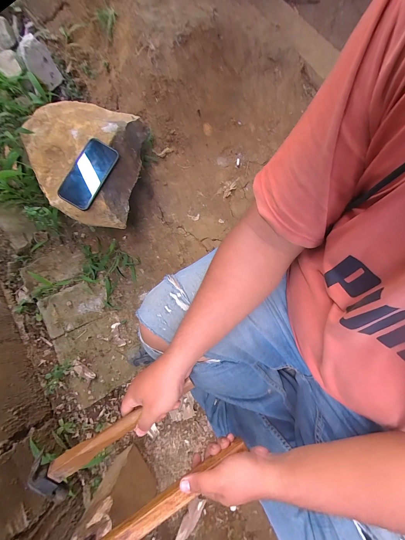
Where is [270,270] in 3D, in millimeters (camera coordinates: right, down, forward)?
(101, 0, 341)

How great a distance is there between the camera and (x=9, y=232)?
0.70 metres

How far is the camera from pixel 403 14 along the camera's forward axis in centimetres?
15.2

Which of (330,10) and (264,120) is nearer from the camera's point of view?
(264,120)

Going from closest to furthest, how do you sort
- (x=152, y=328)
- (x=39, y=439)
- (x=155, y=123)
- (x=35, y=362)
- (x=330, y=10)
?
(x=152, y=328)
(x=39, y=439)
(x=35, y=362)
(x=155, y=123)
(x=330, y=10)

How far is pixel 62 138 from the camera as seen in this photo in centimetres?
59.8

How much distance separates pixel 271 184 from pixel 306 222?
0.214ft

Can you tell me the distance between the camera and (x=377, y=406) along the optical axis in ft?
1.03

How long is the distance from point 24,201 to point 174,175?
0.48 metres

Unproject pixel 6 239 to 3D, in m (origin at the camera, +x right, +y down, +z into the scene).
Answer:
(-0.589, -0.092, 0.691)

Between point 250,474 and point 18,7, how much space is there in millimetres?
1407

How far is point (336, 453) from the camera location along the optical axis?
1.041 ft

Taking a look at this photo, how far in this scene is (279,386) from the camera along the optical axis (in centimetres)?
51.2

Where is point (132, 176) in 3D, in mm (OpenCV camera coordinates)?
(-201, -270, 663)

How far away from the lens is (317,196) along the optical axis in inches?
9.89

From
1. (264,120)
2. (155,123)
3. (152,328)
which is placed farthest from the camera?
(264,120)

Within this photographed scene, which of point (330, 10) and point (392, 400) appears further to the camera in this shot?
point (330, 10)

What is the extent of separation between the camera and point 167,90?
705mm

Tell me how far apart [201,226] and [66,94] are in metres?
0.64

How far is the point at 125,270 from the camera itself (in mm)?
701

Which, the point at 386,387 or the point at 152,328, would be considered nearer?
the point at 386,387

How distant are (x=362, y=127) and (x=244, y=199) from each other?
56.1 centimetres

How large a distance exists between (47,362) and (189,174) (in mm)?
711
